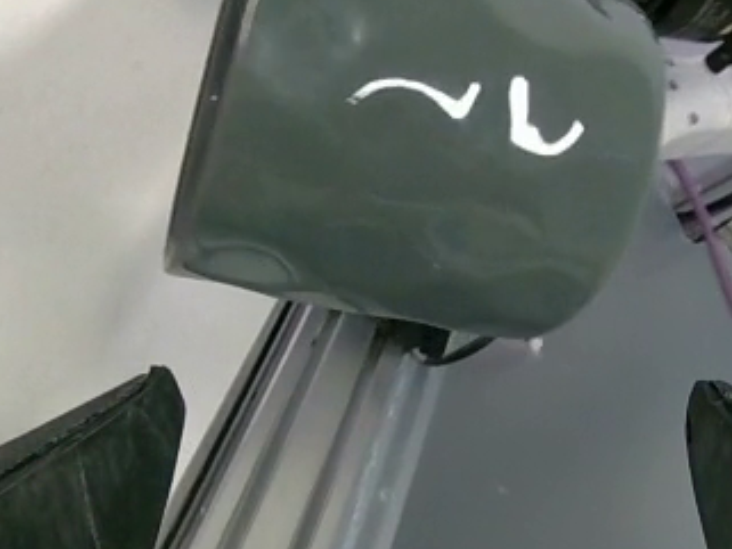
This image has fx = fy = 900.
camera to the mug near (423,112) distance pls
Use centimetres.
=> 15.7
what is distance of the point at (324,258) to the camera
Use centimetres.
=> 16.9
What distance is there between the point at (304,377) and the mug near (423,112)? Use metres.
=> 0.287
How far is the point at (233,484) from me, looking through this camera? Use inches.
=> 15.0
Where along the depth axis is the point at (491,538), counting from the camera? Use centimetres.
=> 46.1
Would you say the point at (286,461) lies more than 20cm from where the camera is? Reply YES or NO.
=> YES
